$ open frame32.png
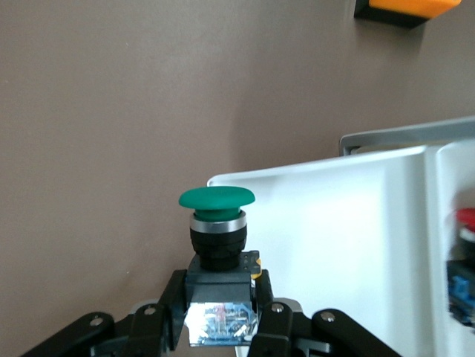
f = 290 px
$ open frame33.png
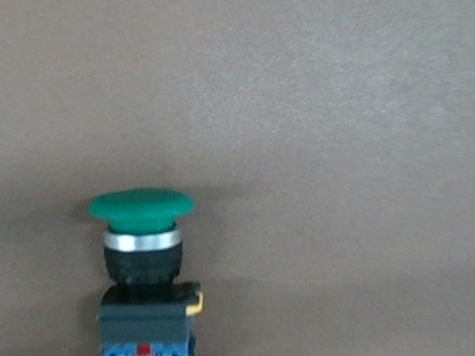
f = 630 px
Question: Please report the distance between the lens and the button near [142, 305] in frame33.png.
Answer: 21.6cm, roughly.

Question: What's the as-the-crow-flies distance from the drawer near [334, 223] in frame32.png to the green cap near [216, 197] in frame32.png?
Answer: Best guess: 16.4cm.

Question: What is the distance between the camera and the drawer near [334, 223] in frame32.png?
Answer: 26.7cm.

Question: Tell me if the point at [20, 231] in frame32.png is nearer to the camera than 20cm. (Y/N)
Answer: N.

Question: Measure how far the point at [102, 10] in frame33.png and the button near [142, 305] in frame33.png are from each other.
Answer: Straight line: 11.3cm.

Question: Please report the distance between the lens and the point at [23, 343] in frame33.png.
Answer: Looks like 24.9cm.

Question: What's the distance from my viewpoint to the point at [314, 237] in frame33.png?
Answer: The camera is 25.0cm from the point at [314, 237] in frame33.png.

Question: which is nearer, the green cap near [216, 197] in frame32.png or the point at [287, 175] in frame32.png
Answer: The nearer one is the green cap near [216, 197] in frame32.png.

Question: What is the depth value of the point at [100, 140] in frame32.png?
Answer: Looks like 31.5cm.

